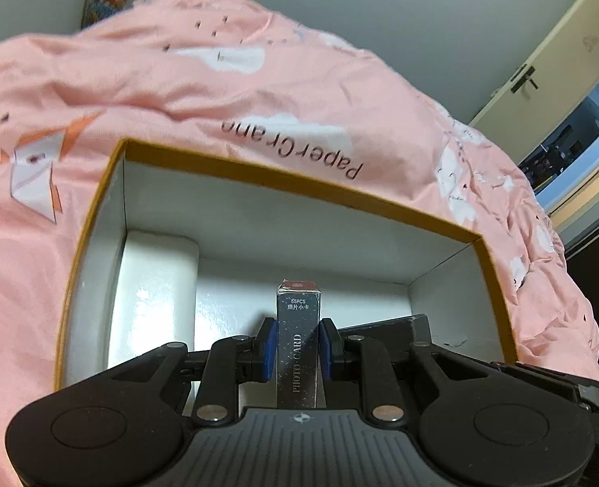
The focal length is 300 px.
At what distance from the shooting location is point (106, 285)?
0.490ft

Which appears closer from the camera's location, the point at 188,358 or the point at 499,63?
the point at 188,358

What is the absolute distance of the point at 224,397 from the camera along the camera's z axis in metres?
0.067

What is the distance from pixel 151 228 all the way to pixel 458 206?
0.520 metres

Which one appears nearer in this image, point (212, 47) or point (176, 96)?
point (176, 96)

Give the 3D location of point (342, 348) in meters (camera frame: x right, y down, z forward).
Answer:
(0.016, 0.039, 0.107)

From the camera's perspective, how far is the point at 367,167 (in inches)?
14.11

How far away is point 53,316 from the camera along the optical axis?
0.444 feet

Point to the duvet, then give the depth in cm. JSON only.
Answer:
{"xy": [139, 86], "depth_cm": 24.3}

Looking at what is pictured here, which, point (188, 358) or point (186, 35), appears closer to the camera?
point (188, 358)

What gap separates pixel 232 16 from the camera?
0.448 metres

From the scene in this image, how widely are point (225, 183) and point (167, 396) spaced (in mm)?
127

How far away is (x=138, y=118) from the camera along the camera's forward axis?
231mm

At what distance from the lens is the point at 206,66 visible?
12.58 inches

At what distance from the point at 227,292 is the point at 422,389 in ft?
0.608

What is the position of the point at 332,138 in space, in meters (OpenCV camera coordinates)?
(0.037, -0.120, 0.330)

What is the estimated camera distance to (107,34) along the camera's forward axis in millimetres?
289

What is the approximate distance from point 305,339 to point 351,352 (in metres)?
0.031
